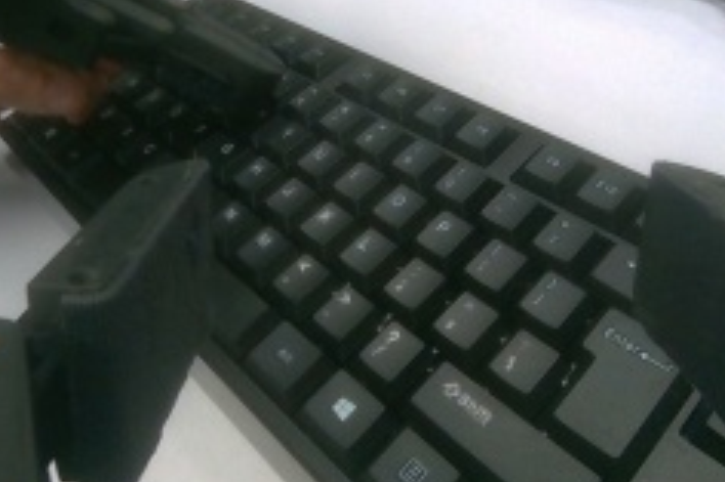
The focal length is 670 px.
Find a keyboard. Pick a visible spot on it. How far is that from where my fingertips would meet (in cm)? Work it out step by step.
Where the fingertips would meet: pixel (417, 195), depth ~ 11.2 cm
Keyboard: pixel (431, 348), depth ~ 17.7 cm
Forward = object depth - fingertip depth = 17.7 - 11.2 = 6.5 cm
Right of the fingertips ~ 0.9 cm
Down from the fingertips ~ 4.4 cm
Total distance = sqrt(forward**2 + right**2 + down**2) = sqrt(6.5**2 + 0.9**2 + 4.4**2) = 7.9 cm
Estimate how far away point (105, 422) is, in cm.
6.9
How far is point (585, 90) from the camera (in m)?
0.266
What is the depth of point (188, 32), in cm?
23.5
